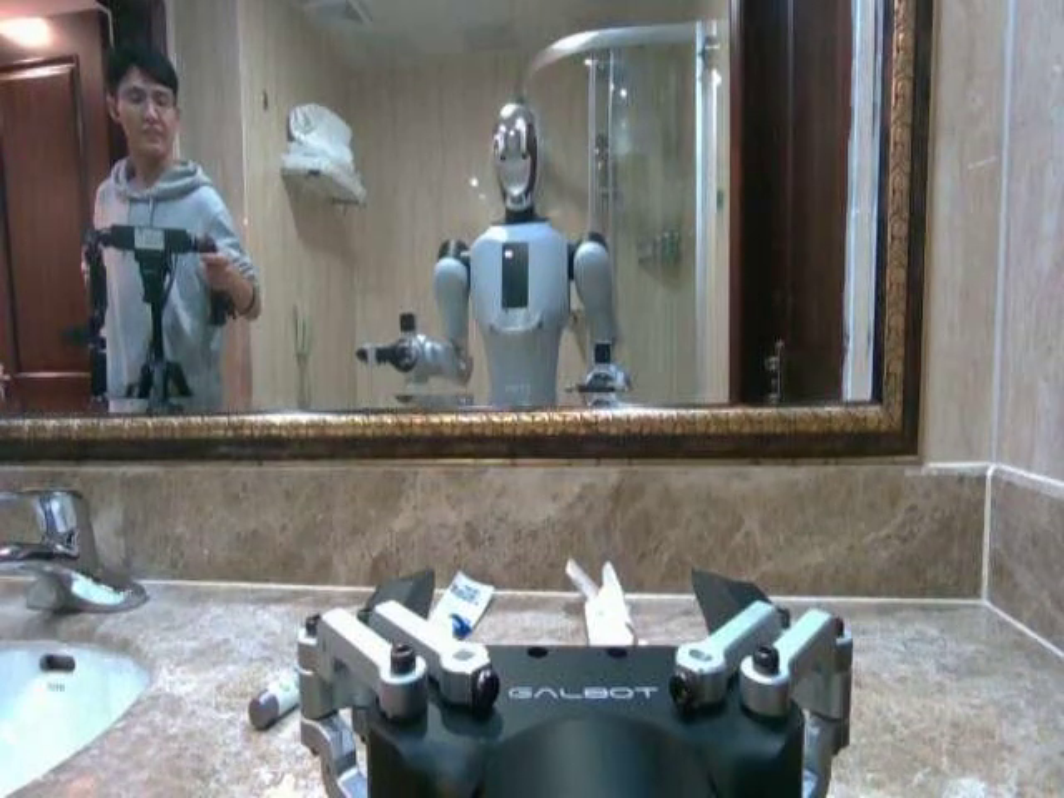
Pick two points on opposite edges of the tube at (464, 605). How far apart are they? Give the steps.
Real span ≈ 5.2 cm
Opposite edges: (444, 591), (481, 616)
Apparent span = sqrt((481 - 444)^2 + (616 - 591)^2) = 45 px
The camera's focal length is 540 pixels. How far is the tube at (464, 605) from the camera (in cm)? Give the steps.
Distance = focal length * real span / apparent span = 540 * 5.2 / 45 = 62.4 cm
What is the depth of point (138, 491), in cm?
75.4
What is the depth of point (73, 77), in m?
2.068
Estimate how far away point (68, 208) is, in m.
2.073
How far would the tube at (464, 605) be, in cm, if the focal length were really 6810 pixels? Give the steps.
Distance = focal length * real span / apparent span = 6810 * 5.2 / 45 = 786.9 cm
